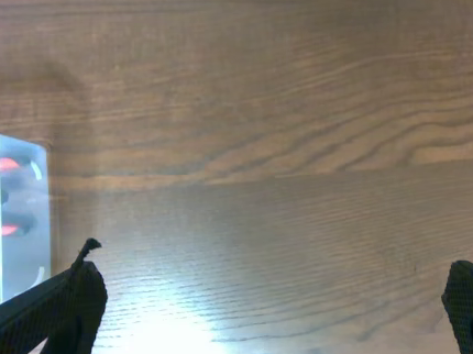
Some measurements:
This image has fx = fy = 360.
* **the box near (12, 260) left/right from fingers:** 22.2 centimeters left
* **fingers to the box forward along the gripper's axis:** 16.6 centimeters
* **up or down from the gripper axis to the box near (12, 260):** down
